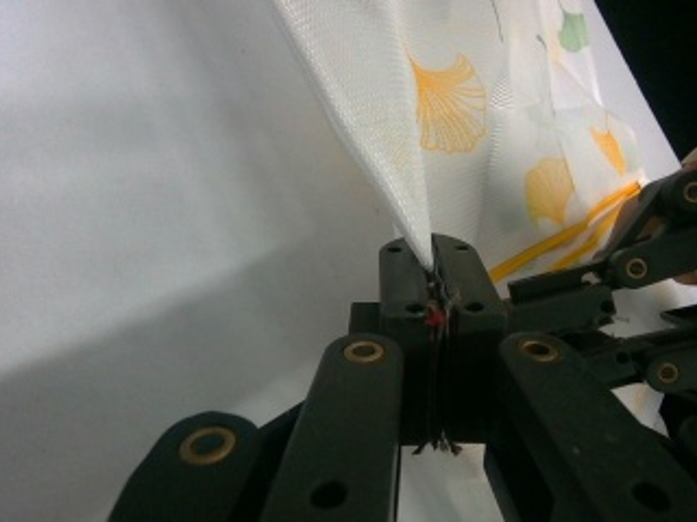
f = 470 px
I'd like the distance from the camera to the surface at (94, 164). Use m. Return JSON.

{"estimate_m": 0.114}

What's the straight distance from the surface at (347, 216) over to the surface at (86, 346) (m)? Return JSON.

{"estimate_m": 0.086}

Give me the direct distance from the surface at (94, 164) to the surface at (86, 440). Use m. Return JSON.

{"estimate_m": 0.061}

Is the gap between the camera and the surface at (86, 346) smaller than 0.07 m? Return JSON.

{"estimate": false}

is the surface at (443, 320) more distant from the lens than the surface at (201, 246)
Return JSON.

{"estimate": false}

